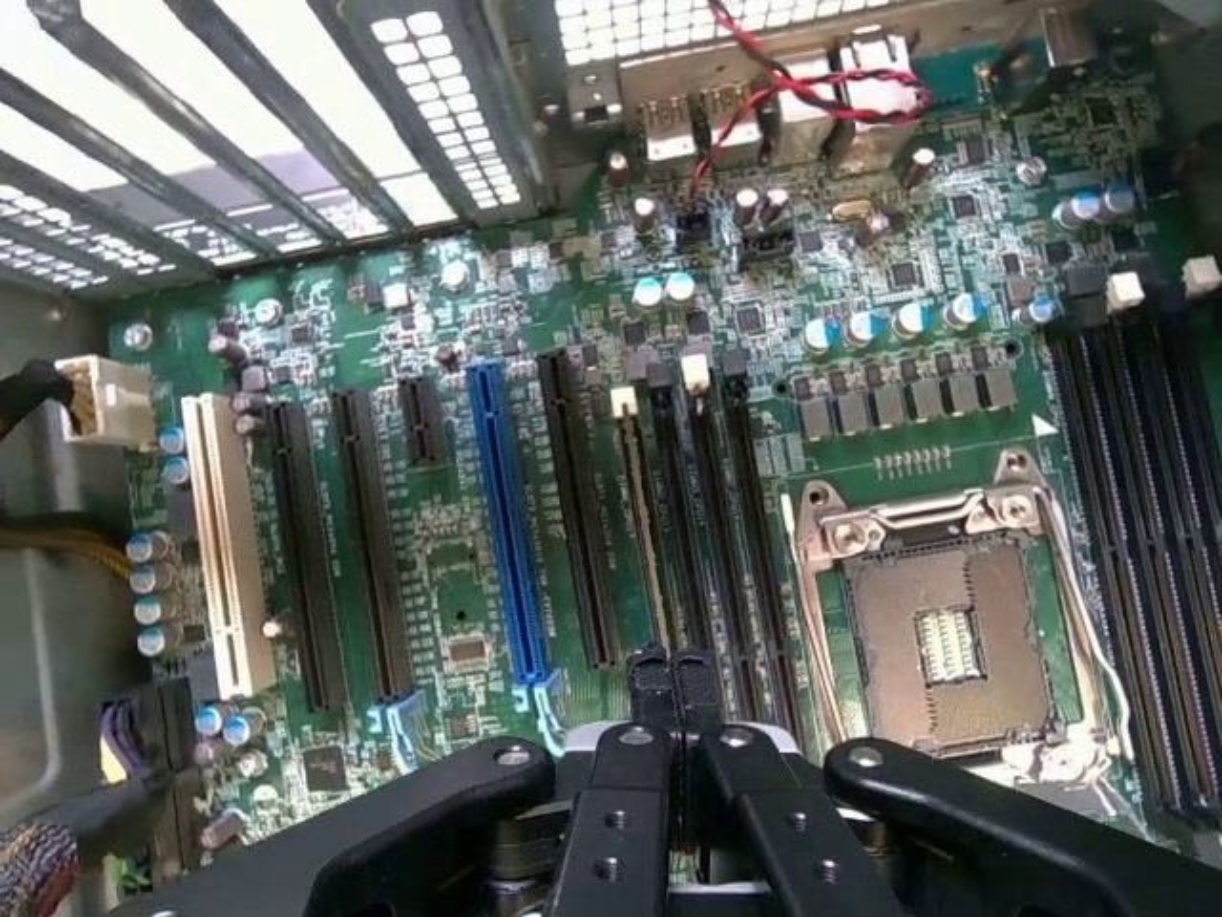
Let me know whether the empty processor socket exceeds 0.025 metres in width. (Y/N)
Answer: Y
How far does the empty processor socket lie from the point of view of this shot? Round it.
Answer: about 0.21 metres
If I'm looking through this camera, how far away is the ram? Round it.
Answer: about 0.21 metres
